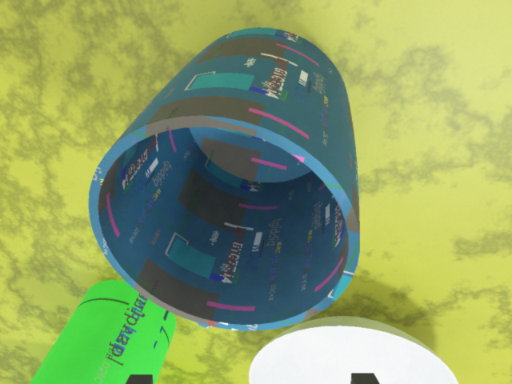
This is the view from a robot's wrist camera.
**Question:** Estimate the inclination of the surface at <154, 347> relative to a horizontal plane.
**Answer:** approximately 90 deg

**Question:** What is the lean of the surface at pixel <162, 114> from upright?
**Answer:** approximately 0 deg

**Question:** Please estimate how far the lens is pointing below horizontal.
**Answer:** approximately 53 deg

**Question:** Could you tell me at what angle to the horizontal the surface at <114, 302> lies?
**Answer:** approximately 89 deg

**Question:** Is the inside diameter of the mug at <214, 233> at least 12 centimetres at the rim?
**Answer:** no

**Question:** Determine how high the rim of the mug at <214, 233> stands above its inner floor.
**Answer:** approximately 8 centimetres

